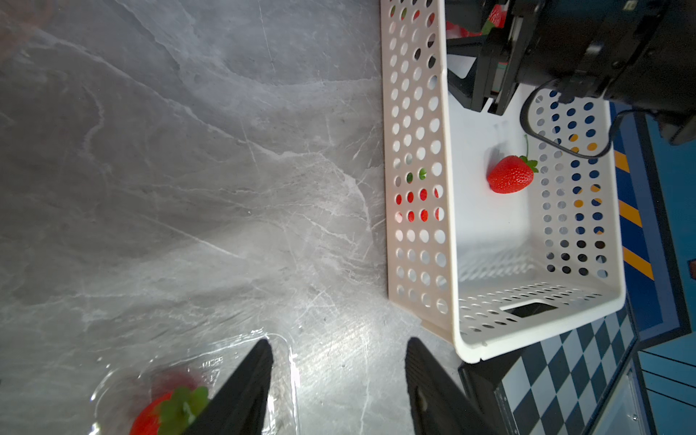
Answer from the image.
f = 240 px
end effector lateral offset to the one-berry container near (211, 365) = left: 88 mm
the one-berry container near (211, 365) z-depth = 164 mm
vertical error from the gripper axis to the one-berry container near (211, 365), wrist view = down: 72 mm
